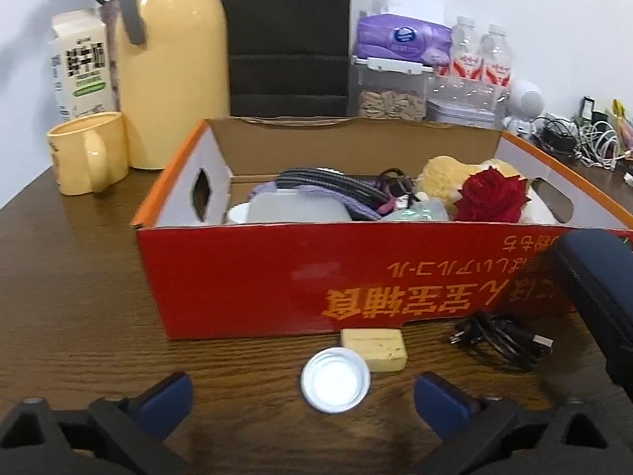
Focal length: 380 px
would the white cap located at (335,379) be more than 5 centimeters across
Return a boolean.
false
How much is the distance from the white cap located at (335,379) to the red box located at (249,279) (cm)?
6.1 centimeters
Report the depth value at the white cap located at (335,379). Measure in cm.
16.6 centimeters
